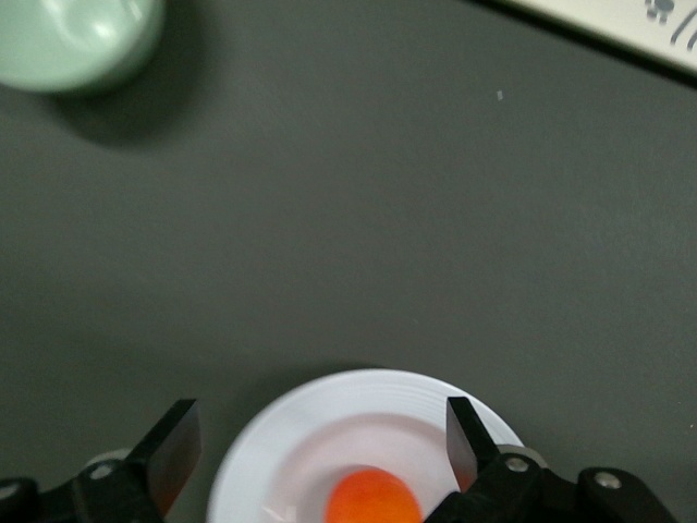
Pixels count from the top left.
hand-cam up/down offset from the gripper axis to the pale green bowl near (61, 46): up by 20 cm
the pale green bowl left/right of gripper: left
camera range to the plate near (344, 422): 27 cm
